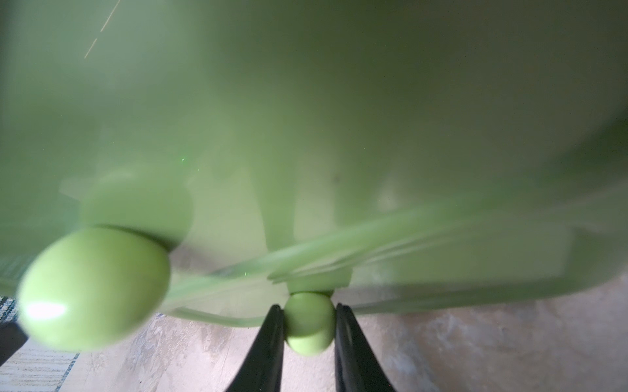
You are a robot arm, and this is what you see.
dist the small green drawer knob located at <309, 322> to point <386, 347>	0.055 m.
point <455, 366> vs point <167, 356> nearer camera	Point <455, 366>.
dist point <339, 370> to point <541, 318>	0.082 m.
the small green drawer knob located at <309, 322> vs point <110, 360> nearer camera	The small green drawer knob located at <309, 322>.
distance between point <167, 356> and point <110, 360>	0.172 m.
